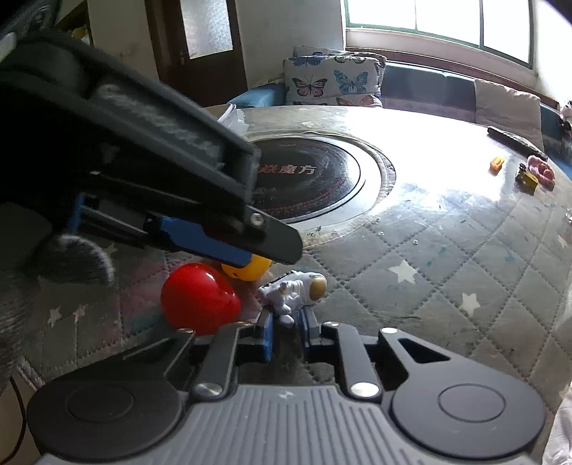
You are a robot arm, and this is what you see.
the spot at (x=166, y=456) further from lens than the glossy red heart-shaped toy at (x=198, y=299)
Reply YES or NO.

NO

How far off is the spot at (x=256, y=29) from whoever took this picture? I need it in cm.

147.6 centimetres

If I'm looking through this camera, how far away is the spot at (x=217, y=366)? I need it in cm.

6.5 centimetres

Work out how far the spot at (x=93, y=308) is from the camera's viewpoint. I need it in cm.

18.9 centimetres

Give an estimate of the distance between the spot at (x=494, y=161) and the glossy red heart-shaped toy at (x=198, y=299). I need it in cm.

44.4 centimetres

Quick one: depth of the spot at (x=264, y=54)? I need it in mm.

1608 millimetres

